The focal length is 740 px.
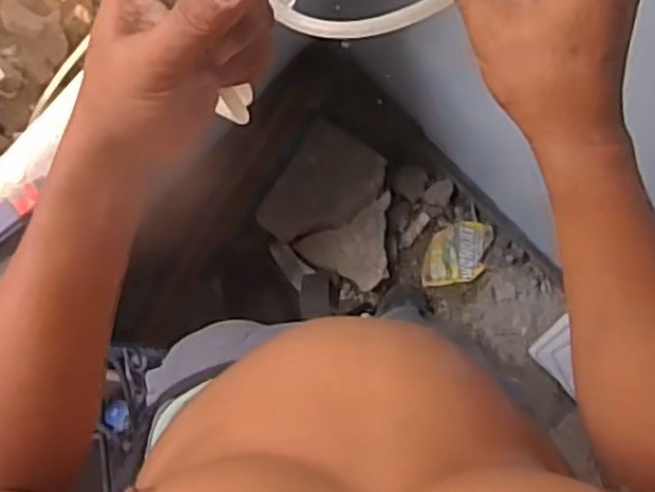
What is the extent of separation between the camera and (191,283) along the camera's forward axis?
1.28 meters

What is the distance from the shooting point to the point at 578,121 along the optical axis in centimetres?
34.9

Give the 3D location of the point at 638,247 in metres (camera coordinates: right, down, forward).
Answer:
(0.155, 0.001, 0.374)

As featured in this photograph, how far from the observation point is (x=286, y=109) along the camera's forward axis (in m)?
1.23

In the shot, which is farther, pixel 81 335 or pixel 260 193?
pixel 260 193

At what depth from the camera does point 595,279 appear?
381mm

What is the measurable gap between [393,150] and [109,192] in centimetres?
105.7

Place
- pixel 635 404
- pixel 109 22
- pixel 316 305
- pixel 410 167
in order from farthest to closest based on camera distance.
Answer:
pixel 410 167 > pixel 316 305 > pixel 635 404 > pixel 109 22

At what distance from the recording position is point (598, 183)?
362 mm

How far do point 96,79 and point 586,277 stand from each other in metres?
0.26

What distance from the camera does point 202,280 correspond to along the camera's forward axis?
1292 mm

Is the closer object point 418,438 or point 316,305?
point 418,438

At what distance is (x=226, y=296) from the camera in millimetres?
1309

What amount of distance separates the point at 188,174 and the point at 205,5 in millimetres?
938

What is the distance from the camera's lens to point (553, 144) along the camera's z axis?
361mm

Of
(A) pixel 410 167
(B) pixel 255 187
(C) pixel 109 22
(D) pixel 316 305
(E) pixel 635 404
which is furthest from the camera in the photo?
(A) pixel 410 167

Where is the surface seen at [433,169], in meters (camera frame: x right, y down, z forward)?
(0.197, -0.141, 1.393)

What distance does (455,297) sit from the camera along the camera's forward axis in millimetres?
1395

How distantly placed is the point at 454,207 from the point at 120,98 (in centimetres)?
109.9

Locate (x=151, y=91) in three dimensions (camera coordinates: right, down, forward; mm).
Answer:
(-79, -69, 329)

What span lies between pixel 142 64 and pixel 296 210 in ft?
3.22

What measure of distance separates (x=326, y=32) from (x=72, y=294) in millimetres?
207

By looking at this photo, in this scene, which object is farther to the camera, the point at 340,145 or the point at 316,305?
the point at 340,145
